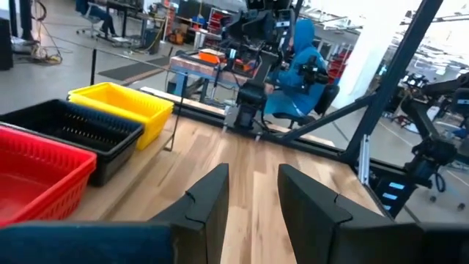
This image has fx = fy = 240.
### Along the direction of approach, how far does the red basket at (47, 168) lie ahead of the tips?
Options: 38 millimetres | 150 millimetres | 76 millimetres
150 millimetres

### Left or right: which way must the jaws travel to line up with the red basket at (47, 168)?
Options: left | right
left

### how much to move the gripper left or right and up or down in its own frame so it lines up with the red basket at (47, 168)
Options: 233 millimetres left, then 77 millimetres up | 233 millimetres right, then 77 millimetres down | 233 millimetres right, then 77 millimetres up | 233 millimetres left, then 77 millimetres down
233 millimetres left, then 77 millimetres down

